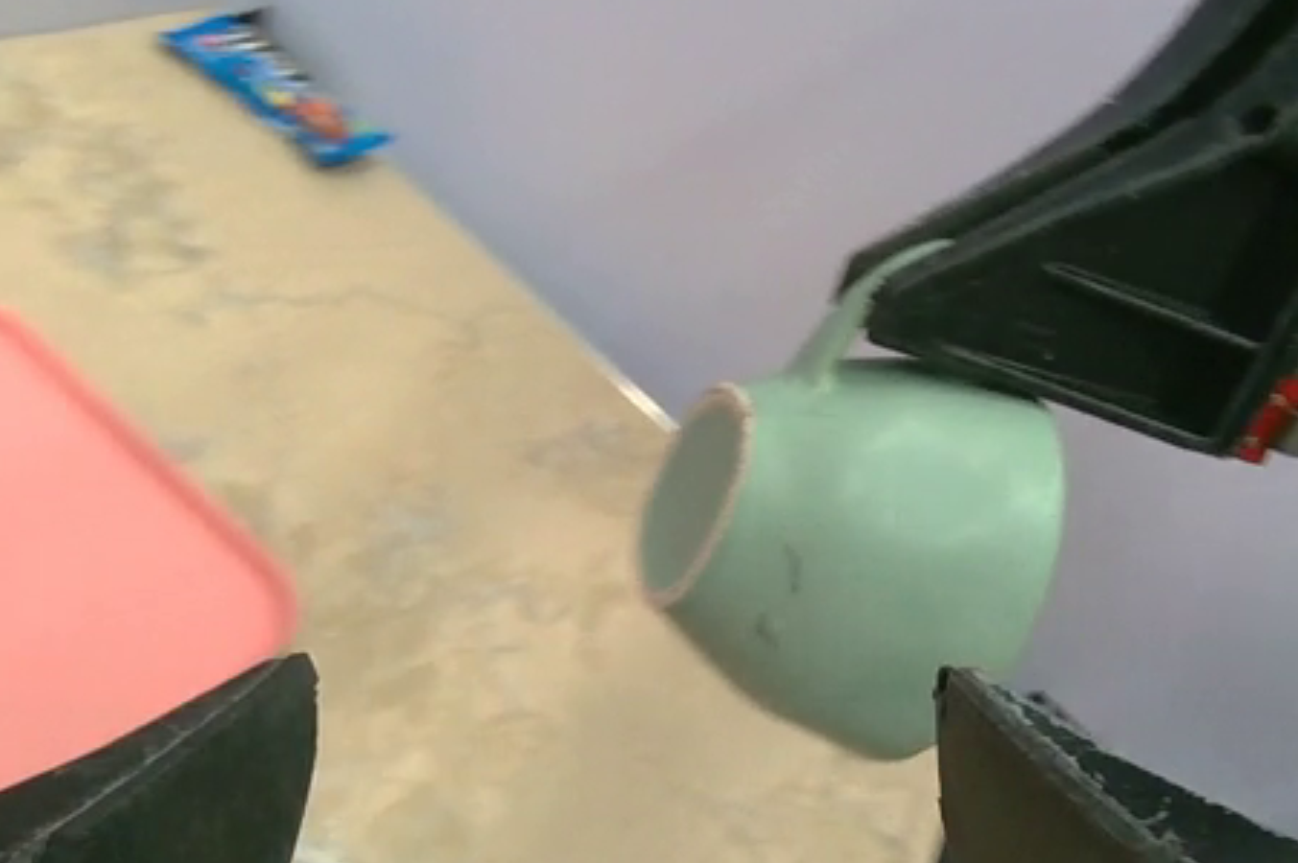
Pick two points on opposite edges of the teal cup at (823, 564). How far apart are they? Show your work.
Physical size ≈ 8.5 cm
Edges: (703, 653), (1039, 406)
Apparent size = √((1039 − 703)² + (653 − 406)²) = 417 px
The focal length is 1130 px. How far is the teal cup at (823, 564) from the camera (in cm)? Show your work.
Distance from the camera = focal length × physical size ÷ apparent size = 1130 × 8.5 ÷ 417 = 23.0 cm
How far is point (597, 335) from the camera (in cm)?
80.8
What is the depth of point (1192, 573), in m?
0.71
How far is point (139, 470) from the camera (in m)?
0.50
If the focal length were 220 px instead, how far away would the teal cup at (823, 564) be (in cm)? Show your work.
Distance from the camera = focal length × physical size ÷ apparent size = 220 × 8.5 ÷ 417 = 4.5 cm
